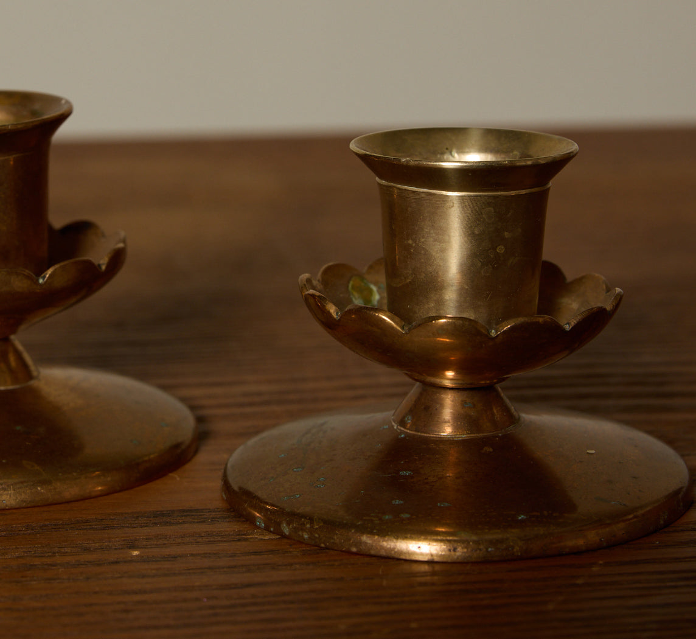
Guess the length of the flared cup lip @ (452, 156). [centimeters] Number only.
3.8
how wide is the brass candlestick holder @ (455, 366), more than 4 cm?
Yes
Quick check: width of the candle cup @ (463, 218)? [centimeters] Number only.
3.1
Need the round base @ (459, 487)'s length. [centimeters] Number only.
7.5
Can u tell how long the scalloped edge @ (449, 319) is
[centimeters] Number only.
5.0
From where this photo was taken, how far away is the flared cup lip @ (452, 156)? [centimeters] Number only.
30.4
